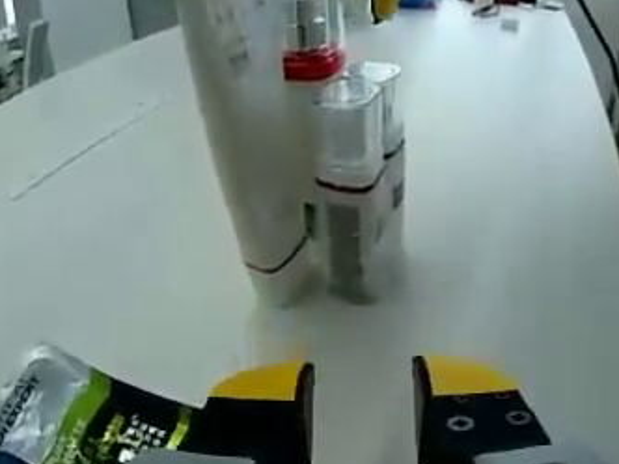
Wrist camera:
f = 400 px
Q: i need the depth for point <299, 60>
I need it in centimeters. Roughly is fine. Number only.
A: 18
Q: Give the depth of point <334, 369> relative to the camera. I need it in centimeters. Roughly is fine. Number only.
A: 20
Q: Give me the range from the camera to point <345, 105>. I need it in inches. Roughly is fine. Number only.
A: 6
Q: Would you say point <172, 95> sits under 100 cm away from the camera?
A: Yes
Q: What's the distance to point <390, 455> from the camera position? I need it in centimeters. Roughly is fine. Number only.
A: 16
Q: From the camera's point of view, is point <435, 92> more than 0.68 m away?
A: No
